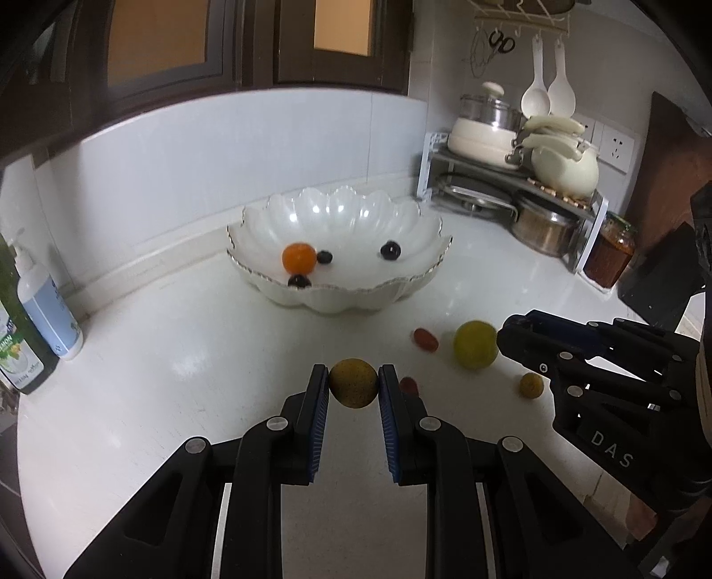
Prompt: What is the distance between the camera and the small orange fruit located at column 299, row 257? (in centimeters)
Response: 33.1 centimeters

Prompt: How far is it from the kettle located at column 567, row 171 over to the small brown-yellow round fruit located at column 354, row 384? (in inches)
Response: 21.4 inches

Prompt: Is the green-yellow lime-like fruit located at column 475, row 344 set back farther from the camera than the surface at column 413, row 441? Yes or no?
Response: Yes

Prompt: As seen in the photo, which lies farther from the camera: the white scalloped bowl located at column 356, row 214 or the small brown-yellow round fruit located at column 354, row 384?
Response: The white scalloped bowl

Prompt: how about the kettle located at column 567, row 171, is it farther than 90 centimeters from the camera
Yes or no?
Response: No

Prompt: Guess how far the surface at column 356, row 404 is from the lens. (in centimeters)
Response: 11.3 centimeters

